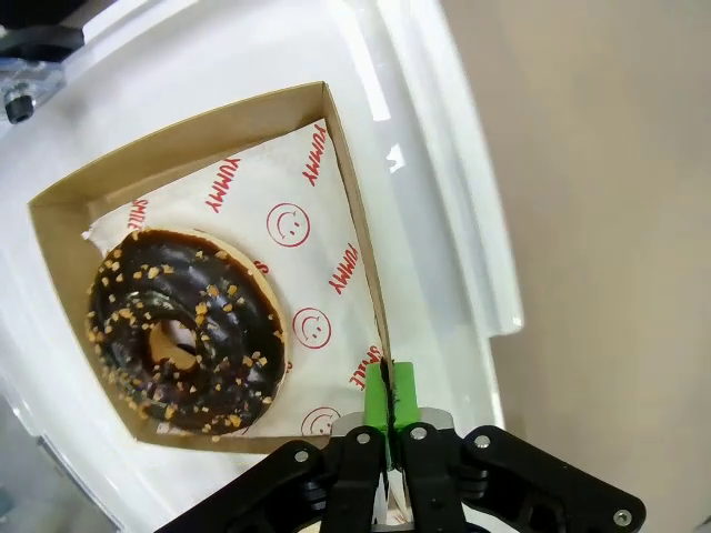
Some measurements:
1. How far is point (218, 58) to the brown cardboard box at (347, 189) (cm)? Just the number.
7.1
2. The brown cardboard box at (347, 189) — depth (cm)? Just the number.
14.9
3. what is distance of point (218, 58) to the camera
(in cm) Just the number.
12.9
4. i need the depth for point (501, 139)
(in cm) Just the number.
15.7
